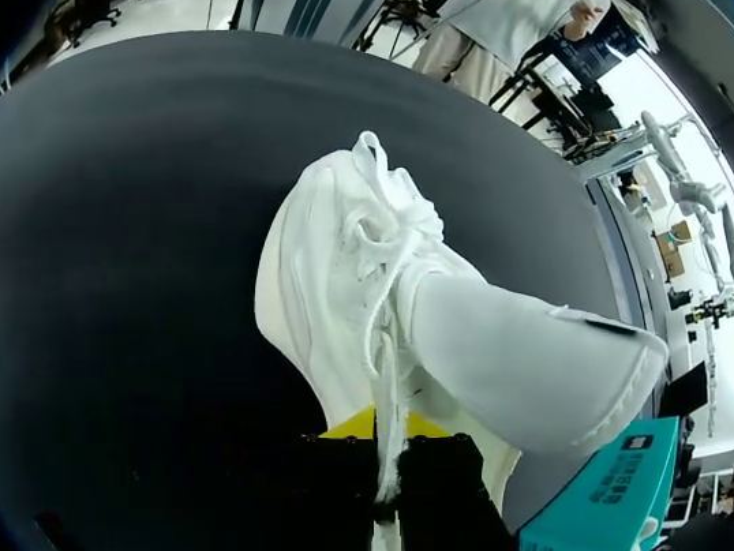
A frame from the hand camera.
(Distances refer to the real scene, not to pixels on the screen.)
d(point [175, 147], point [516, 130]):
0.591 metres
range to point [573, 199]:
0.520 metres
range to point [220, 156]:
0.198 metres
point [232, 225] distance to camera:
0.186 metres
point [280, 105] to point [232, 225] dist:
0.144 metres
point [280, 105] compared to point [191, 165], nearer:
point [191, 165]
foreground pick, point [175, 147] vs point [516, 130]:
point [175, 147]
